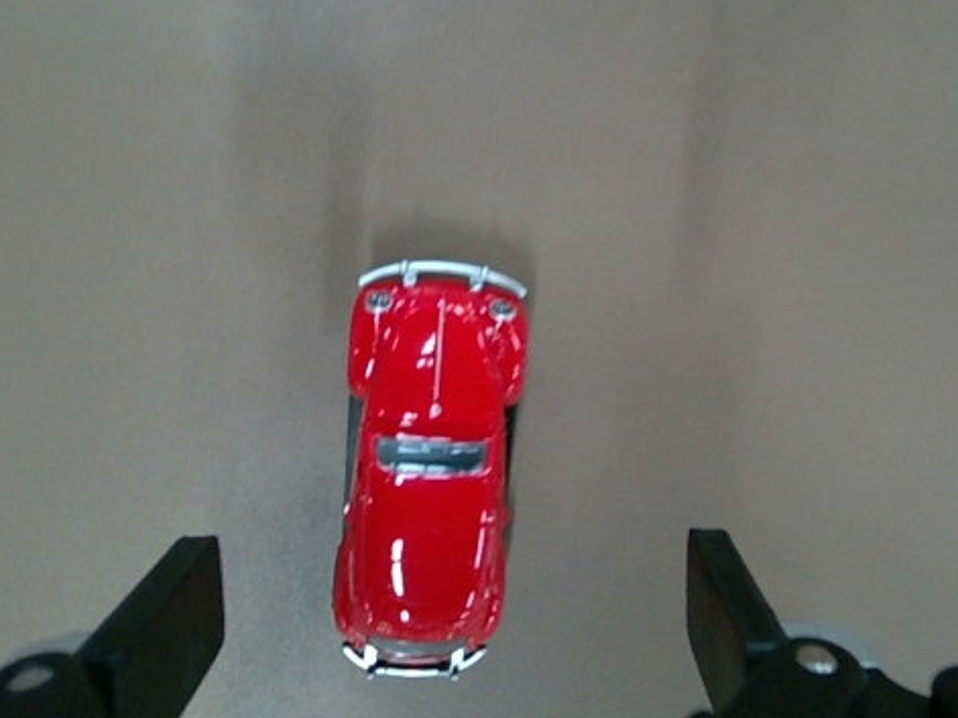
What's the camera's distance to the car?
(A) 3.7 inches
(B) 2.6 inches
(C) 5.4 inches
(D) 7.7 inches
-> D
What's the grasp width for the car?
(A) 3.2 inches
(B) 1.6 inches
-> B
how long is the thing, the car
(A) 2.8 inches
(B) 4.6 inches
-> B
